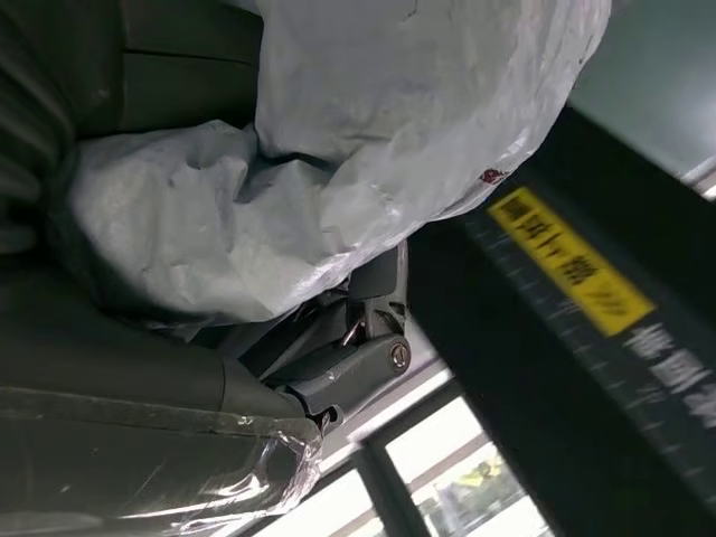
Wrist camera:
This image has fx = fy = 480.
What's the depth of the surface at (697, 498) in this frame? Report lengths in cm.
15.9 cm.
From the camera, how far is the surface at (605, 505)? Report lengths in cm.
16.9 cm.
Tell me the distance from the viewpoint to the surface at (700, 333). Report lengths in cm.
18.3 cm.
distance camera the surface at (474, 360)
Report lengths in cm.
21.3 cm.
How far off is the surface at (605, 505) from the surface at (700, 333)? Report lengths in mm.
76 mm.
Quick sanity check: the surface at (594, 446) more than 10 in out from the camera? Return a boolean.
False
